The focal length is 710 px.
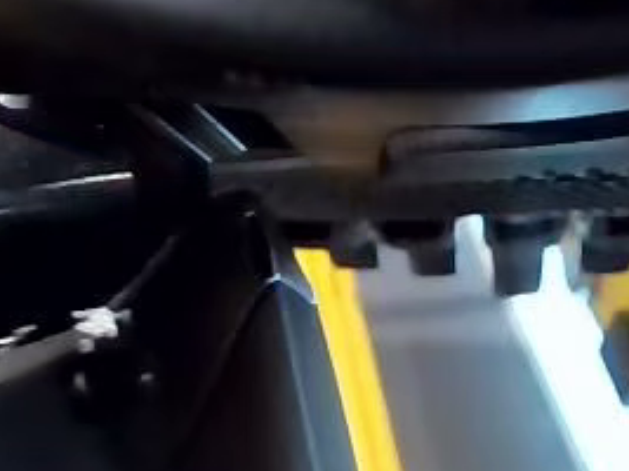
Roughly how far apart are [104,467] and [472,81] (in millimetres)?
41

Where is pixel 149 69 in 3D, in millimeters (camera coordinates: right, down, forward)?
(-13, -13, 61)

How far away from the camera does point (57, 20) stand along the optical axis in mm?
59

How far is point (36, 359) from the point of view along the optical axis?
5.0cm

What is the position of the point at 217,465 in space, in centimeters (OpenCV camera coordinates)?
(-0.8, 1.9, 5.8)

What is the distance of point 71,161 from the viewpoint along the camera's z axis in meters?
0.068

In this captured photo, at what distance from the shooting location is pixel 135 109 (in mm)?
66

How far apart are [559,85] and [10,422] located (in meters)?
0.049

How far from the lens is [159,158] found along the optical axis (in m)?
0.067

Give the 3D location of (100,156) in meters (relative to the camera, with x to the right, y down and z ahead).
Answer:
(-0.019, -0.007, 0.068)

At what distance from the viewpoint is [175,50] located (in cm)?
5.9

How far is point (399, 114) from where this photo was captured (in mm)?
62

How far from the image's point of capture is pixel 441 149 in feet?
0.218

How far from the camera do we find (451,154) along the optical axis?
6.7cm

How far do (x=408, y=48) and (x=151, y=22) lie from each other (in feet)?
0.064
